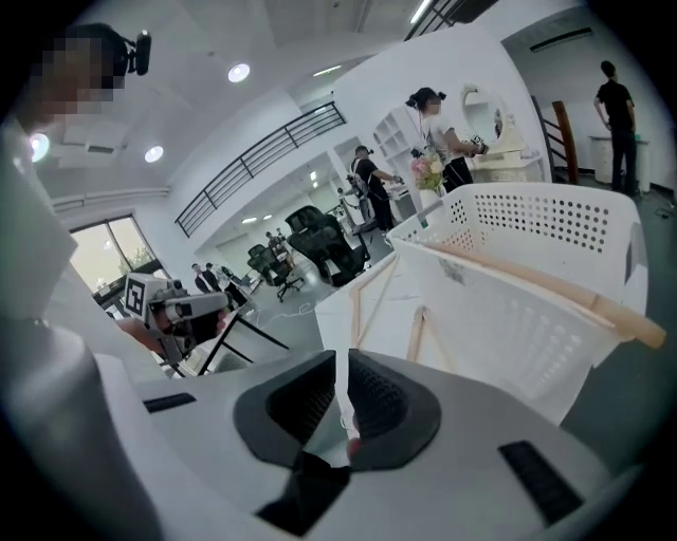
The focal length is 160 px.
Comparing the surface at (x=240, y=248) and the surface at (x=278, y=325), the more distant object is the surface at (x=240, y=248).
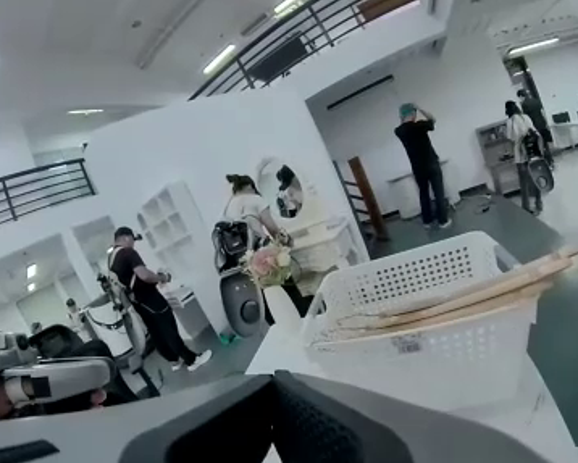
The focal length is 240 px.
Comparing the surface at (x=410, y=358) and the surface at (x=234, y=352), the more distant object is the surface at (x=234, y=352).
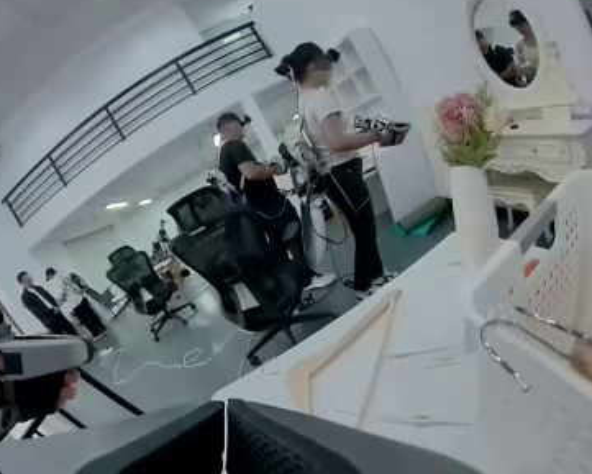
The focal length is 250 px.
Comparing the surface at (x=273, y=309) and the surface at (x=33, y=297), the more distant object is the surface at (x=33, y=297).
